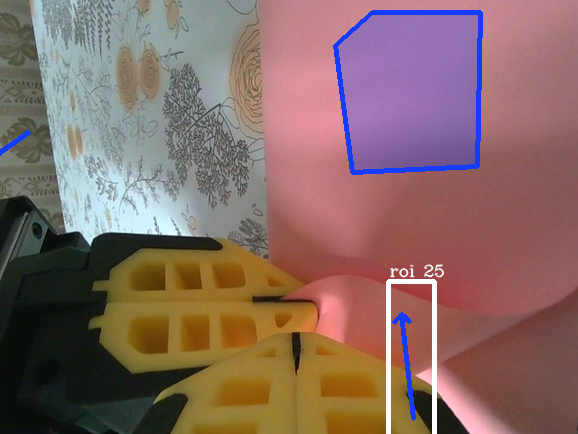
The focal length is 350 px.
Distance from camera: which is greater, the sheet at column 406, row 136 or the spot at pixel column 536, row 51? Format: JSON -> {"result": "sheet at column 406, row 136"}
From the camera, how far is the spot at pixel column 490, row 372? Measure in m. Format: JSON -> {"result_m": 0.081}
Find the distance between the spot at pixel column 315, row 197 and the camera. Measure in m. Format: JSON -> {"result_m": 0.115}
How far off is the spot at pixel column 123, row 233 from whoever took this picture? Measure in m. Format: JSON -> {"result_m": 0.113}
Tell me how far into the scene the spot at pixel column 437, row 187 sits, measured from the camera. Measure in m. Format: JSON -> {"result_m": 0.084}
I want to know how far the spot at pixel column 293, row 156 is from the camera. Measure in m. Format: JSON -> {"result_m": 0.120}
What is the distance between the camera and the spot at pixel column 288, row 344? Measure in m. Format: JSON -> {"result_m": 0.082}
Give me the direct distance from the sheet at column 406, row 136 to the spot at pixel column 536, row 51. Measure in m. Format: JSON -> {"result_m": 0.030}
